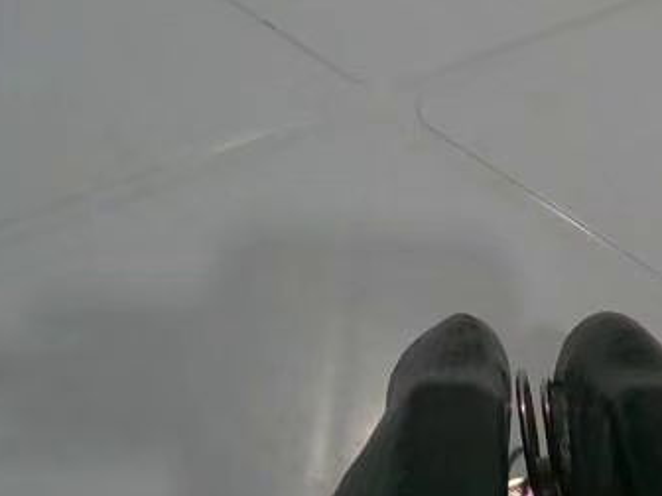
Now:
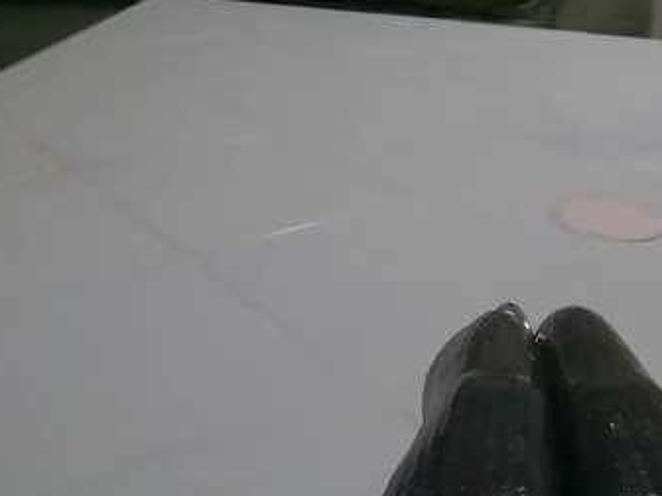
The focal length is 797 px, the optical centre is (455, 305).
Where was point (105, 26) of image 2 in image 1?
out of view
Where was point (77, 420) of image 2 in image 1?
out of view
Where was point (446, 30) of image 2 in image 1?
out of view
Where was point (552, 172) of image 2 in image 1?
out of view
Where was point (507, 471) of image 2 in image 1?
on the gripper
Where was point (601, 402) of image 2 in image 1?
on the gripper
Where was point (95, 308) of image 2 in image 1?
out of view
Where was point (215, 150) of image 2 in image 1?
out of view
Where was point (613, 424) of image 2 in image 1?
on the gripper
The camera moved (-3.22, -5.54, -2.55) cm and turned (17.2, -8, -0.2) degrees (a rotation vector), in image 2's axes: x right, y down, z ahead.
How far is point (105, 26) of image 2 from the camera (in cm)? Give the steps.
In image 1: out of view, so can't triangulate
Depth ≈ 79.5 cm
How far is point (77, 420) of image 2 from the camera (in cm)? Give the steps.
In image 1: out of view, so can't triangulate
Depth ≈ 22.0 cm
